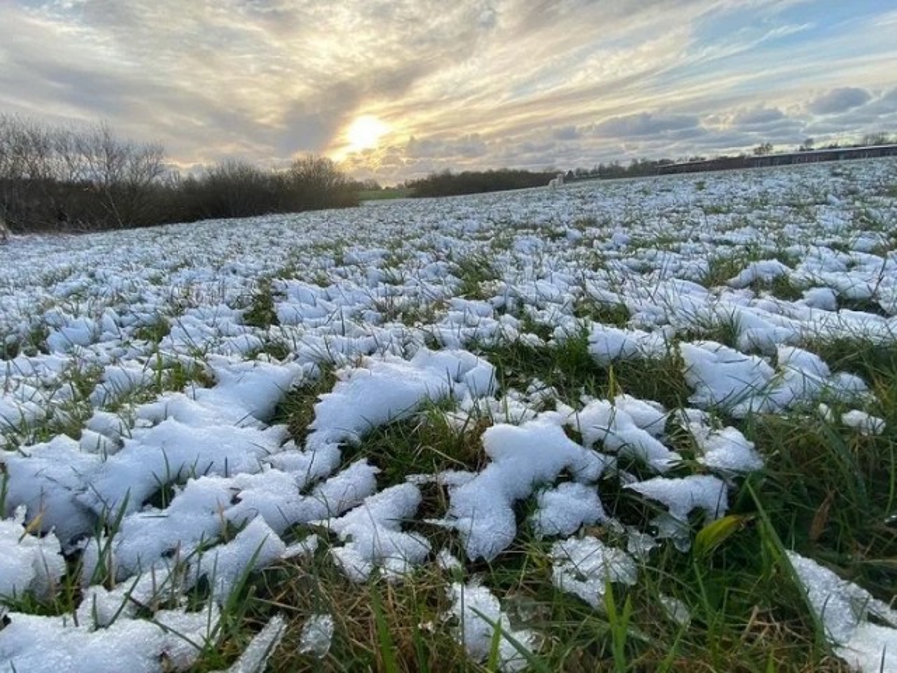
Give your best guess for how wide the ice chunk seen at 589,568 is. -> 7.0 cm
